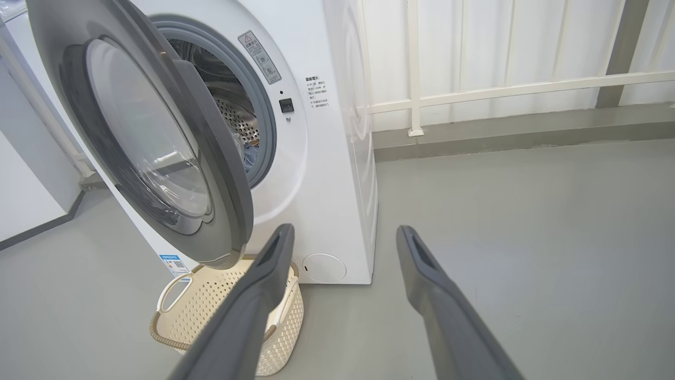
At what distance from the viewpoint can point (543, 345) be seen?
0.433 metres

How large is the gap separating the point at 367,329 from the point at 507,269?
34.6 cm

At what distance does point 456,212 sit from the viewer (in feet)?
2.641

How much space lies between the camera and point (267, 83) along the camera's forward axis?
1.369 feet

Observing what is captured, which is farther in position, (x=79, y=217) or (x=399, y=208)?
(x=79, y=217)

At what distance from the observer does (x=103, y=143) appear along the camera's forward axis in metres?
0.491

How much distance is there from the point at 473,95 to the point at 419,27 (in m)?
0.361

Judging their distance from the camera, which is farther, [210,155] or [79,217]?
[79,217]

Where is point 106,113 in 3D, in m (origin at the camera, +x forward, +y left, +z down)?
(0.483, 0.444, -0.146)

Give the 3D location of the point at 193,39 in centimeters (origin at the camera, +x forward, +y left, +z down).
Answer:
(38.6, 21.9, -22.9)

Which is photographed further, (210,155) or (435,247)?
(435,247)

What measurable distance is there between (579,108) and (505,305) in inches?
42.85

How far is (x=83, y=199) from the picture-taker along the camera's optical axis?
1519 millimetres

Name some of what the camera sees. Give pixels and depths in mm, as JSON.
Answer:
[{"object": "white railing", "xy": [474, 90], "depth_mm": 1085}]

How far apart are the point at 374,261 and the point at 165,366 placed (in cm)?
52.6

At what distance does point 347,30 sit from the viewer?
1.562 ft

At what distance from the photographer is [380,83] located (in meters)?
1.117

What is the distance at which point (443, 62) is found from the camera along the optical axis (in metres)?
1.049
